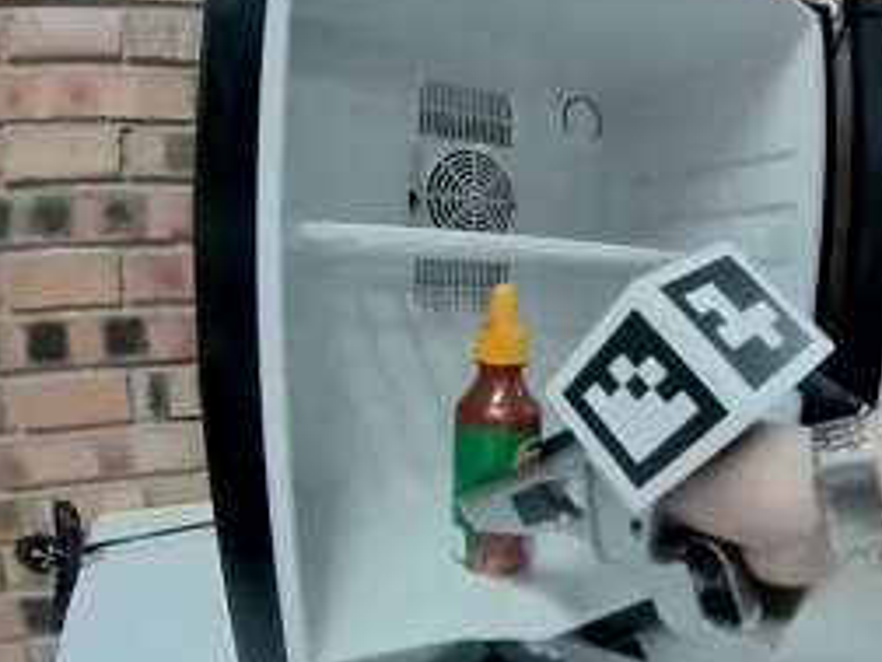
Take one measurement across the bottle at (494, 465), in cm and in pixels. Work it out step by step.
Physical size: about 17.7 cm
Edge pixels: (486, 572), (510, 285)
Size in pixels = sqrt((510 - 486)^2 + (572 - 285)^2) = 288 px
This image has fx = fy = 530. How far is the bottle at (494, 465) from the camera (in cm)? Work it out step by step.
Distance from the camera = focal length * physical size / size in pixels = 530 * 17.7 / 288 = 32.6 cm
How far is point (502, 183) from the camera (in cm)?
43.0
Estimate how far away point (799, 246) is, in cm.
35.3
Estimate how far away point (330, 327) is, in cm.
39.9
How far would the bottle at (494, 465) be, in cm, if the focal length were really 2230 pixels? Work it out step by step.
Distance from the camera = focal length * physical size / size in pixels = 2230 * 17.7 / 288 = 137.1 cm
